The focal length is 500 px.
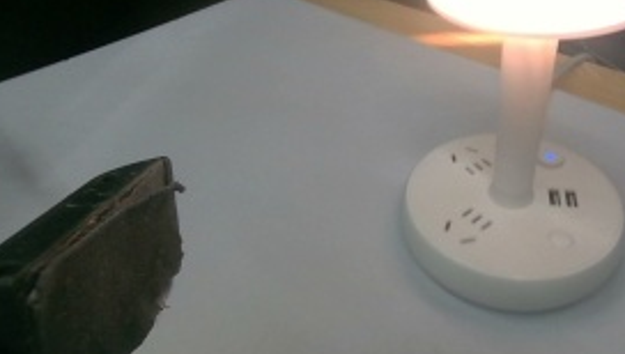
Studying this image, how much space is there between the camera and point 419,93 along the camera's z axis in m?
0.41

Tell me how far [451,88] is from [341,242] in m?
0.19

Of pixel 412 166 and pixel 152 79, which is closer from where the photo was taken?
pixel 412 166

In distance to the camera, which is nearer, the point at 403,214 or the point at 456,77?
the point at 403,214

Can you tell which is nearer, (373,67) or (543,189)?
(543,189)

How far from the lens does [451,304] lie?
25.2 cm

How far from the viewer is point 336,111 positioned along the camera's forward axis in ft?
1.32

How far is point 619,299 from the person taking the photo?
0.24 metres

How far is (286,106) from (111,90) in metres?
0.17

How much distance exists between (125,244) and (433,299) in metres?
0.21

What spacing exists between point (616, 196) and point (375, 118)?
0.18 m

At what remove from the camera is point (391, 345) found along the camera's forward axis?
24.1 cm

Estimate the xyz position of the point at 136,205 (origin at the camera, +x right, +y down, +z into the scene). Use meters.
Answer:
(-0.026, 0.004, 0.078)

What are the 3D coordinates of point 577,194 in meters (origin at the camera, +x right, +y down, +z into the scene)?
(0.143, 0.010, 0.256)

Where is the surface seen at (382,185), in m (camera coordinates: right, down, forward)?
(0.047, 0.005, 0.328)

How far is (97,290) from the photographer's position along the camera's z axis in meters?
0.07

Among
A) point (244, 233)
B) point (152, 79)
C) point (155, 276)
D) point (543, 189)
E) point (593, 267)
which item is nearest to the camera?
point (155, 276)

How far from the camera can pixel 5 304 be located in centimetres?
5.8

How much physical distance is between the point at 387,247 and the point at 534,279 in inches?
3.44

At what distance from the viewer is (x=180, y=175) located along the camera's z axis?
14.29 inches

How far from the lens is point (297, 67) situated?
1.530 ft

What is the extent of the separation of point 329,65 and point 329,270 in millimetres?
239

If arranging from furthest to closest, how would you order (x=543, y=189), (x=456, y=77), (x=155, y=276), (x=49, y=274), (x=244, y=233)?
(x=456, y=77) > (x=244, y=233) > (x=543, y=189) > (x=155, y=276) > (x=49, y=274)
